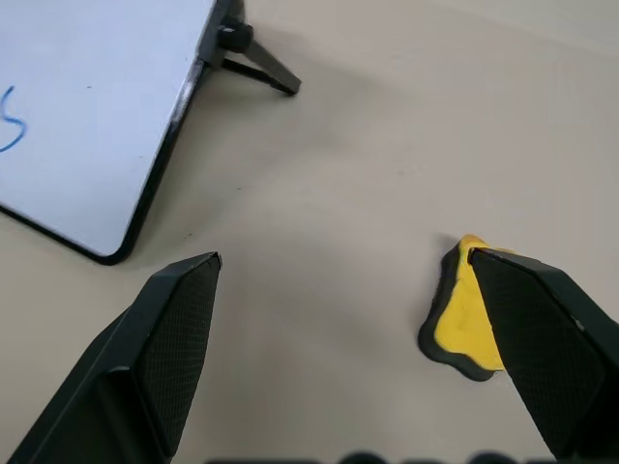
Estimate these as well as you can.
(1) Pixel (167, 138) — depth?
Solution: 17.6 centimeters
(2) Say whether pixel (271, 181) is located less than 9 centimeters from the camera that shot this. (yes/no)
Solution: No
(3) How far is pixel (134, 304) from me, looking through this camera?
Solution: 6.9 centimeters
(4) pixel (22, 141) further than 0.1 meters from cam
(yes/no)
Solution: Yes
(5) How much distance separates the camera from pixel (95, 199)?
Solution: 19.6 centimeters
